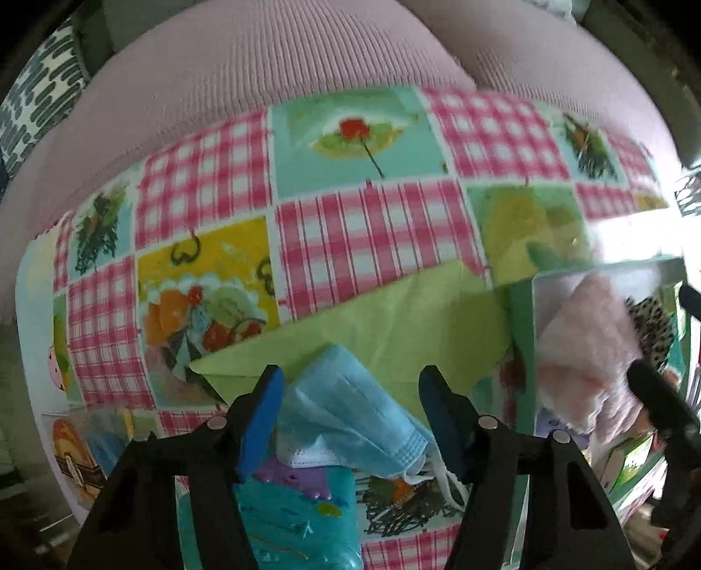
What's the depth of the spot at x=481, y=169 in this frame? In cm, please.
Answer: 15.6
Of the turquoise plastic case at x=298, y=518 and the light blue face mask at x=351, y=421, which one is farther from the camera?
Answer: light blue face mask
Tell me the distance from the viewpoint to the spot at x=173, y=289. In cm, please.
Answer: 15.6
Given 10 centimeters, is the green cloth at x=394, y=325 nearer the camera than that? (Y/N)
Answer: N
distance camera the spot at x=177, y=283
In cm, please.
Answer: 15.6
